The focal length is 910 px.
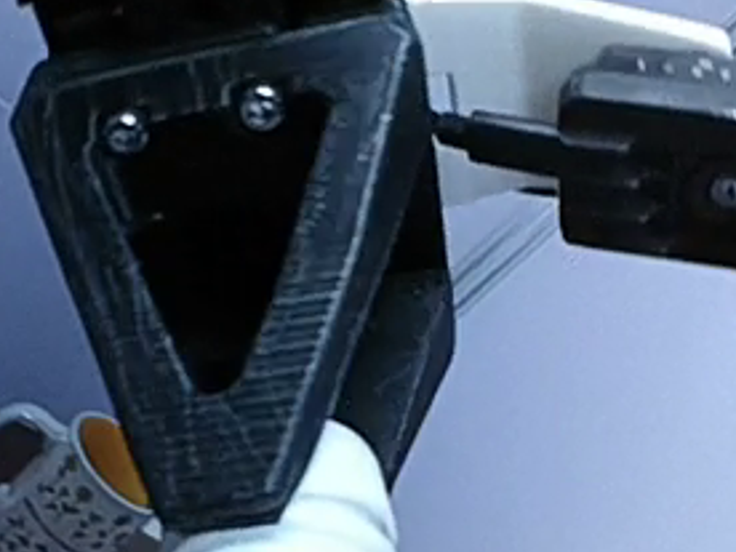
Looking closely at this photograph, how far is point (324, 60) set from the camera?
13.1 centimetres

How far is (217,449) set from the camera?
10.1 cm

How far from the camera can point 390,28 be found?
0.434 ft

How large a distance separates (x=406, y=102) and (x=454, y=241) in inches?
31.08

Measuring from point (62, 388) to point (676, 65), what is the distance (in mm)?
763

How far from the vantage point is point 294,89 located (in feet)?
0.425

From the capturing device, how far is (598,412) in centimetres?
80.1

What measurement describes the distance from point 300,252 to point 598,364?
0.751 meters

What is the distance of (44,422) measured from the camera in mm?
572

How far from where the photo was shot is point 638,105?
0.488 feet

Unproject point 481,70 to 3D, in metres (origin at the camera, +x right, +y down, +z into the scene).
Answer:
(0.021, -0.038, 0.165)

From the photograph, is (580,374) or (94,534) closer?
(94,534)

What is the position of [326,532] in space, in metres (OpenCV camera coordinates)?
(-0.004, 0.029, 0.100)

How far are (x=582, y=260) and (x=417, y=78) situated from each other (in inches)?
31.12

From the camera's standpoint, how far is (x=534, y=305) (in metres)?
0.900

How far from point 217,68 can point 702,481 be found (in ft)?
2.245

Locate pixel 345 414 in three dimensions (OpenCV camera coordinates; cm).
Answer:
(-0.4, 2.3, 15.0)

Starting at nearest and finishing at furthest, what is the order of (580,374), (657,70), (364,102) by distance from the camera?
(364,102), (657,70), (580,374)

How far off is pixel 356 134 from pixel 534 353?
2.528 feet

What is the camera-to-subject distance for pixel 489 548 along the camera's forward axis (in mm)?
789

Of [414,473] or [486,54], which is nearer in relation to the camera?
[486,54]

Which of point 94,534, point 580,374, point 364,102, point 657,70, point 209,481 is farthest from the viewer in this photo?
point 580,374
